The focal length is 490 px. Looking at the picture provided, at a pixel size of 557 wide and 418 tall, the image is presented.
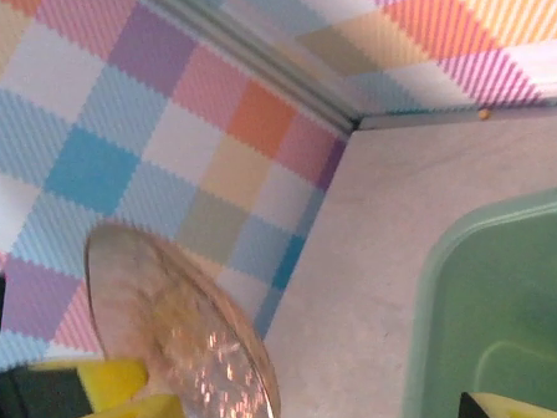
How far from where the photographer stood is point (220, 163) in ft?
2.341

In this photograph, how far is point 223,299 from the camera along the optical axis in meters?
0.235

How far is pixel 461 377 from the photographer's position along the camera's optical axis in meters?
0.257

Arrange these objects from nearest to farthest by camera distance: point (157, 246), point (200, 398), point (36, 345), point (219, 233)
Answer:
point (157, 246) < point (200, 398) < point (36, 345) < point (219, 233)

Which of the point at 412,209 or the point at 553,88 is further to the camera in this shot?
the point at 412,209

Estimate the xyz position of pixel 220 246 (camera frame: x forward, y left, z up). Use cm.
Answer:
(72.8, 8.4, -5.7)

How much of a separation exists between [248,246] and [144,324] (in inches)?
18.38

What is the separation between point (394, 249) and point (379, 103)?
0.789 feet

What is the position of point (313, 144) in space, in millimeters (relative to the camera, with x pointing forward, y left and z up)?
(784, -58, 101)

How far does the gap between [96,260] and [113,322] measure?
0.046 meters

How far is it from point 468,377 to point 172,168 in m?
0.511

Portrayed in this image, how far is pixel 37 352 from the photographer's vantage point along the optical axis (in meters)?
0.625

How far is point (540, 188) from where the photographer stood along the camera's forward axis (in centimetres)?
43.9

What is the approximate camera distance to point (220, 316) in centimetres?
23.9

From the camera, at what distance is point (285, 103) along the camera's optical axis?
29.58 inches

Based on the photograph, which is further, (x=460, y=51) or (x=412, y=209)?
(x=412, y=209)

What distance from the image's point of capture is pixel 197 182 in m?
0.699

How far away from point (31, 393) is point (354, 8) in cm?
44.0

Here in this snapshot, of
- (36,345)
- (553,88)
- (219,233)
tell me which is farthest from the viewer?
(219,233)

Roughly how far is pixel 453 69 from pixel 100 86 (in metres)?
0.421

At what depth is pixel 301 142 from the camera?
0.772m

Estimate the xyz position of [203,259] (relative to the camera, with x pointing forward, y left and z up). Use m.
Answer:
(0.717, 0.108, -0.074)

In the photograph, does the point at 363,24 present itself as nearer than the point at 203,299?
No
